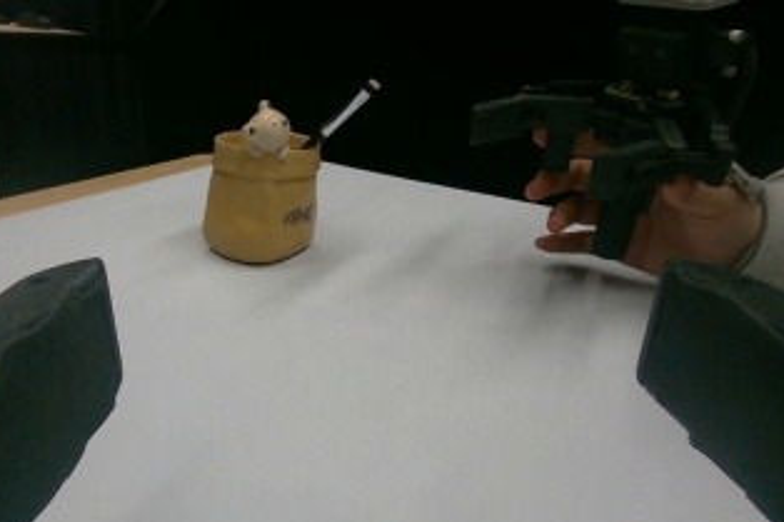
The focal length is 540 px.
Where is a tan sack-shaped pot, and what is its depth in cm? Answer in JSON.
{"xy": [260, 211], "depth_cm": 36.2}
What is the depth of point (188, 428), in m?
0.227
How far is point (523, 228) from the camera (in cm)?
51.1
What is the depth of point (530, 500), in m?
0.206
